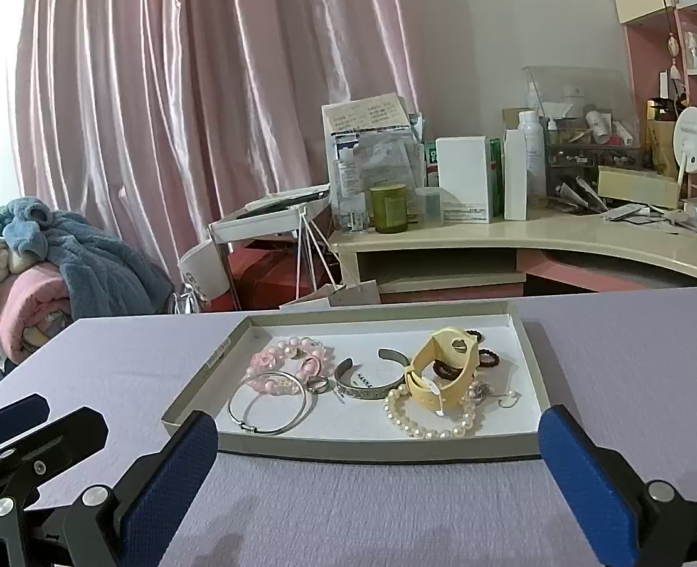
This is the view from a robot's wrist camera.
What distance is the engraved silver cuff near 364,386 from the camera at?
Close to 333 millimetres.
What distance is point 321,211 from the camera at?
Close to 789 millimetres.
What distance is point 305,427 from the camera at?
Close to 294 millimetres.
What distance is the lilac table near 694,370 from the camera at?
Close to 241 millimetres.
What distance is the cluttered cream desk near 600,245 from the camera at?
Close to 602 millimetres.
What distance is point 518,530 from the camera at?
Close to 173 millimetres.
